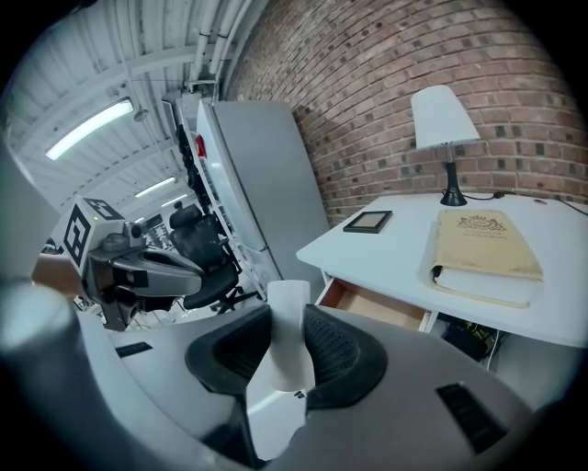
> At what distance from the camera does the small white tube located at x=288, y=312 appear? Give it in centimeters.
10.1 cm.
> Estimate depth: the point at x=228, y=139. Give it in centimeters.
56.2 cm.
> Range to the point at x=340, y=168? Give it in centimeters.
77.6 cm.
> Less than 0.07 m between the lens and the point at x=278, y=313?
No.
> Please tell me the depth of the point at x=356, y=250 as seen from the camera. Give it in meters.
0.312 m.
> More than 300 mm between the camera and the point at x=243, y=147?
Yes.
